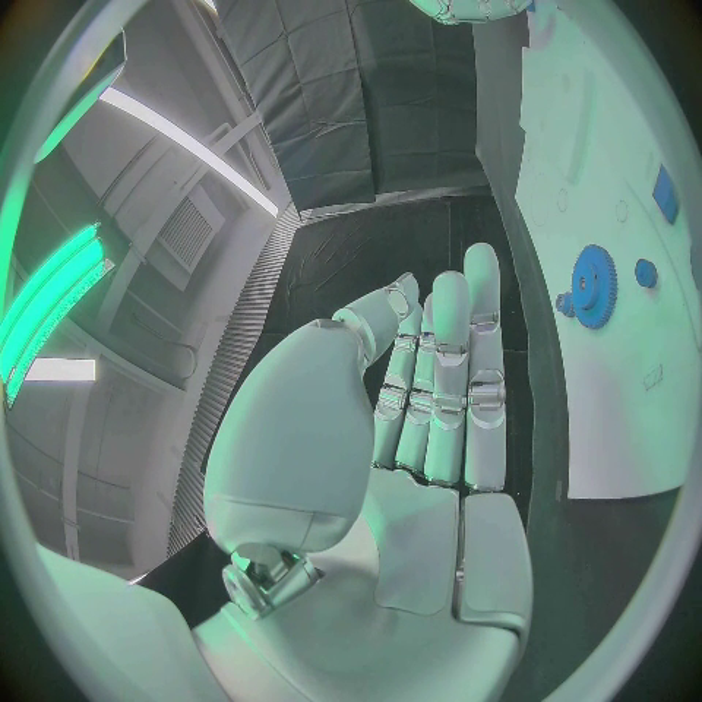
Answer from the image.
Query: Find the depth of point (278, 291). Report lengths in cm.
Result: 118.4cm.
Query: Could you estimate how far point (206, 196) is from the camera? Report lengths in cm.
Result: 135.0cm.
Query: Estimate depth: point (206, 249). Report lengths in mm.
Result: 1426mm.
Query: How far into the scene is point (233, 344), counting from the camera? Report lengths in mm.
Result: 1229mm.
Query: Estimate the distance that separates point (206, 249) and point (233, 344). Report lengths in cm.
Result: 89.8cm.
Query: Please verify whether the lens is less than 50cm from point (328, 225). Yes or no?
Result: No.
